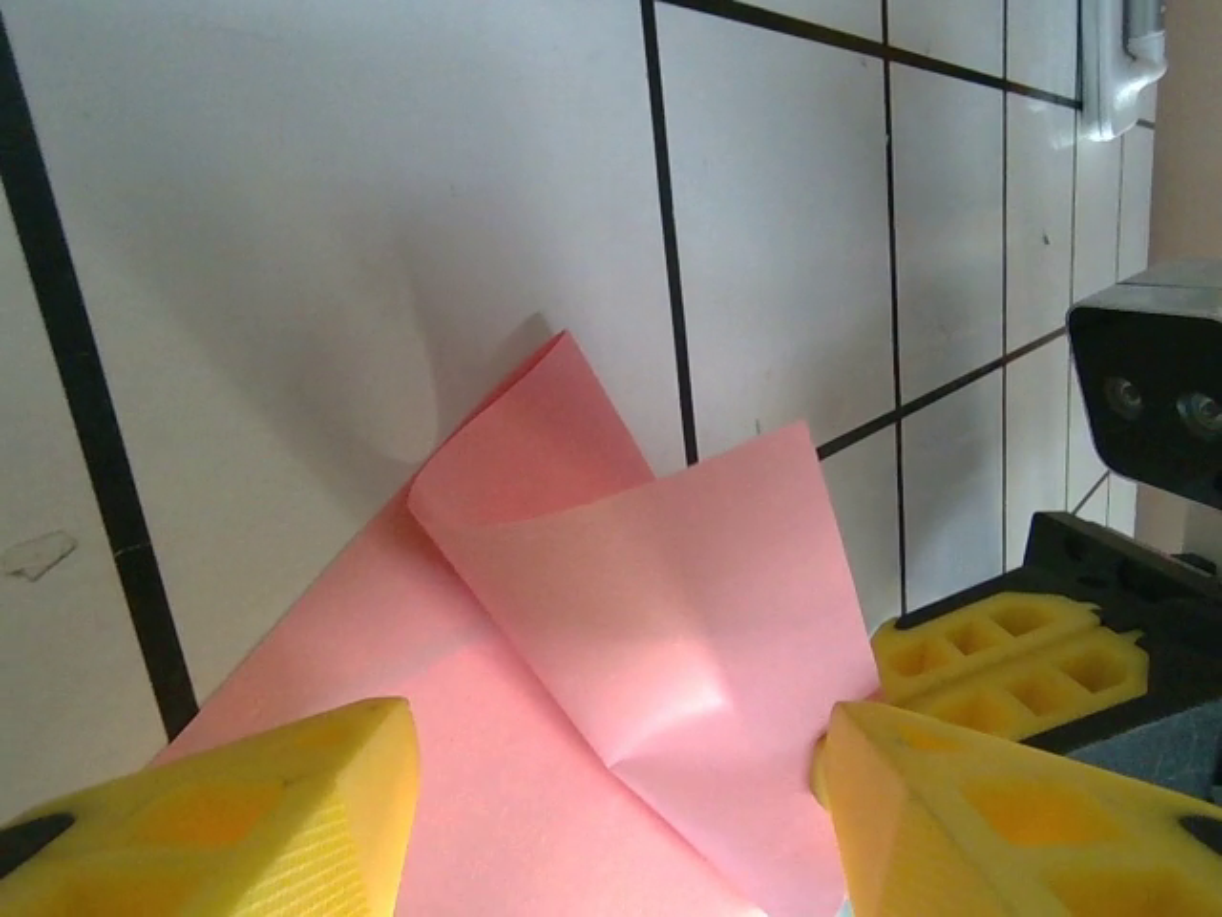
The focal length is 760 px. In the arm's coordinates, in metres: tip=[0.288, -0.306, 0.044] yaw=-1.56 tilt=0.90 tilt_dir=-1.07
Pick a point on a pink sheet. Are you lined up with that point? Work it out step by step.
Pink sheet: pixel (617, 734)
Spot straight below the gripper: (454, 671)
Offset right in the picture ≈ 0.028 m
Offset up in the picture ≈ -0.016 m
Picture right, in the arm's axes = (cos(yaw), sin(yaw)) = (cos(-1.56), sin(-1.56)) = (0.011, -1.000)
Picture up, in the arm's axes = (-sin(yaw), cos(yaw)) = (1.000, 0.011)
Move = offset right × picture right + offset up × picture up = 0.028 × (0.011, -1.000) + (-0.016) × (1.000, 0.011) = (-0.016, -0.028) m
Target = tip + move = (0.288, -0.306) + (-0.016, -0.028) = (0.272, -0.334) m
Length of the move = √((-0.016)² + (-0.028)²) = 0.032 m
Lined up (within 0.02 m)? 0.032 ≥ 0.02, so no
